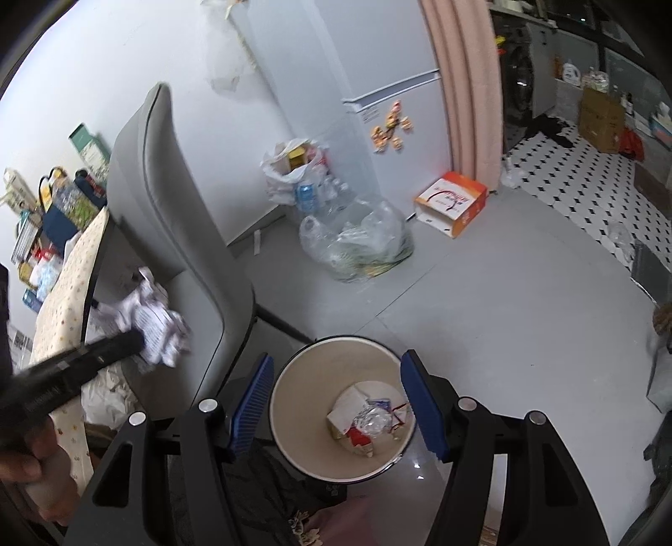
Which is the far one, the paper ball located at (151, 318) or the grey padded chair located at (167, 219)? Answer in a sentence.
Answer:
Of the paper ball located at (151, 318) and the grey padded chair located at (167, 219), the more distant from the viewpoint is the grey padded chair.
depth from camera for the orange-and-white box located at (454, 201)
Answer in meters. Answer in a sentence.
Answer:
The distance between the lens and the orange-and-white box located at (454, 201) is 0.896 meters.
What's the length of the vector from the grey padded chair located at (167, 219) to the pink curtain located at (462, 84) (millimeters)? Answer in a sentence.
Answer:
The distance from the grey padded chair located at (167, 219) to the pink curtain located at (462, 84) is 988 millimeters.
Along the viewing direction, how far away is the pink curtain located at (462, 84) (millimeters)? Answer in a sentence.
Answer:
Seen from the camera, the pink curtain located at (462, 84) lies at a depth of 622 millimeters.
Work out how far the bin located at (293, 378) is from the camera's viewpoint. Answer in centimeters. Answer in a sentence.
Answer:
The estimated depth of the bin located at (293, 378) from the camera is 43.7 centimeters.
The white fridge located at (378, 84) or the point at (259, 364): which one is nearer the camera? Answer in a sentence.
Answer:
Weighing the white fridge located at (378, 84) against the point at (259, 364) for camera distance, the nearer is the point at (259, 364).
